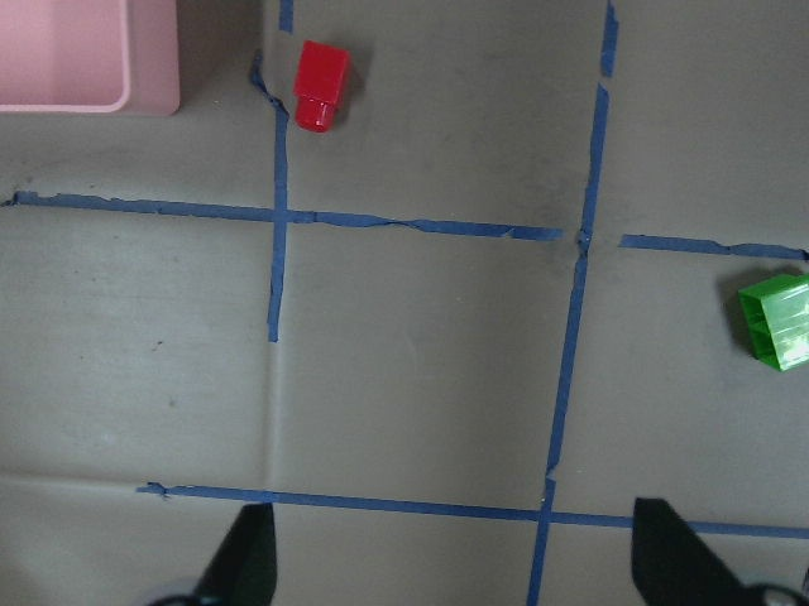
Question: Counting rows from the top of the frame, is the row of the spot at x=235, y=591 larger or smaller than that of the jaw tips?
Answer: Larger

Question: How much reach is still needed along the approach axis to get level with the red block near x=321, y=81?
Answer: Around 270 millimetres

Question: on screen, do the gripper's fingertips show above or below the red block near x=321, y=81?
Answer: Below

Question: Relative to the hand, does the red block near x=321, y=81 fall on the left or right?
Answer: Left

